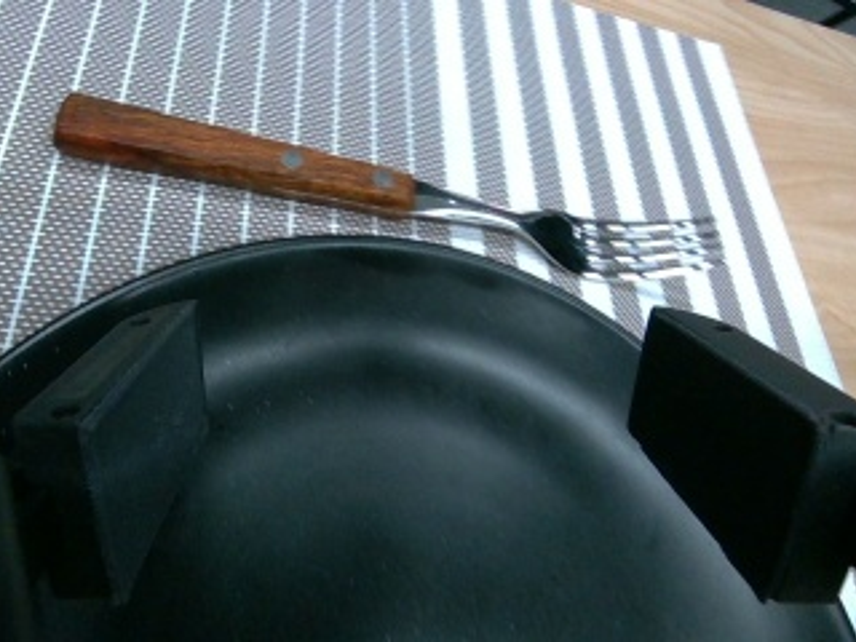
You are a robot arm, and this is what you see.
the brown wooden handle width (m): 0.016
